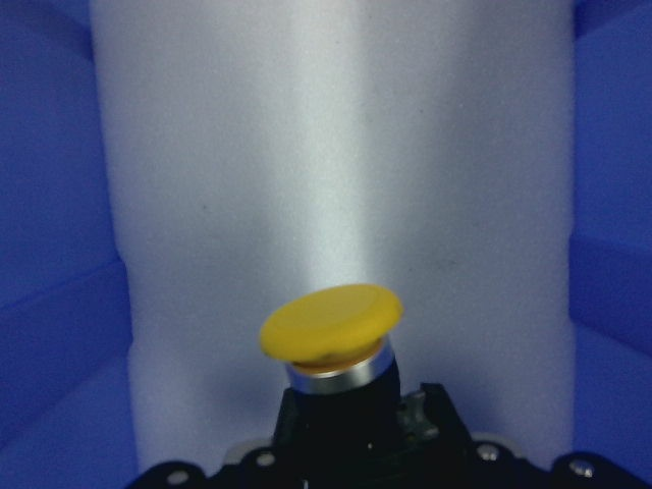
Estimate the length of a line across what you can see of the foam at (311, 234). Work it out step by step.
True size ≈ 17.1 cm
Endpoints: (117, 235), (567, 234)
Apparent size = √((567 − 117)² + (235 − 234)²) = 450 px
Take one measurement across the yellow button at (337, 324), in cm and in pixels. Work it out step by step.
True size ≈ 4.3 cm
Endpoints: (261, 337), (400, 314)
Apparent size = √((400 − 261)² + (337 − 314)²) = 141 px
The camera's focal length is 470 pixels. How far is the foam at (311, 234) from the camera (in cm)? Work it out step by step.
Distance from the camera = focal length × true size / apparent size = 470 × 17.1 / 450 = 17.9 cm
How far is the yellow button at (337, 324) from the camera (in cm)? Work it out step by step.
Distance from the camera = focal length × true size / apparent size = 470 × 4.3 / 141 = 14.3 cm
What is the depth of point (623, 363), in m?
0.16
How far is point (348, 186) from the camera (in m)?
0.18
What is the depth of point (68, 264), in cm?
14.7
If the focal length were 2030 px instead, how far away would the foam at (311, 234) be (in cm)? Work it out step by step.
Distance from the camera = focal length × true size / apparent size = 2030 × 17.1 / 450 = 77.1 cm
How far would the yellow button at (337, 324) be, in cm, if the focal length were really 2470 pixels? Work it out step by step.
Distance from the camera = focal length × true size / apparent size = 2470 × 4.3 / 141 = 75.3 cm
